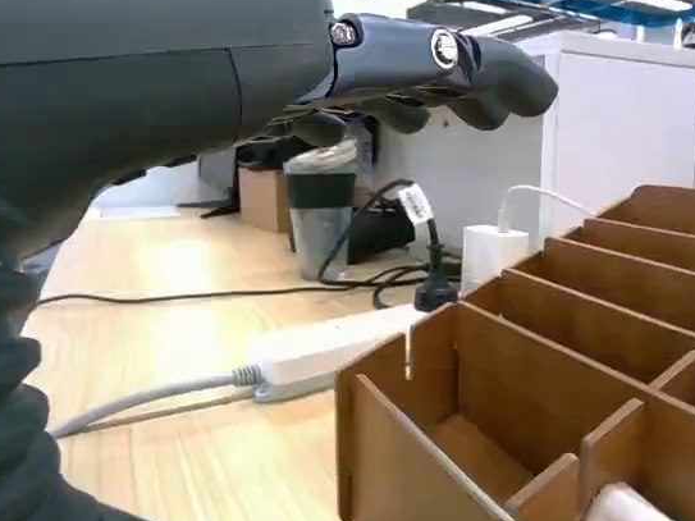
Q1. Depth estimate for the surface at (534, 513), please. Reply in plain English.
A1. The camera sees the surface at (534, 513) at a depth of 128 mm.

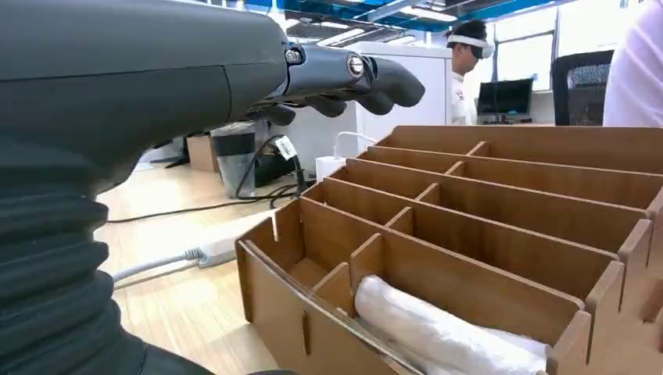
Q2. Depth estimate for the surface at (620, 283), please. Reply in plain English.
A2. The camera sees the surface at (620, 283) at a depth of 108 mm.

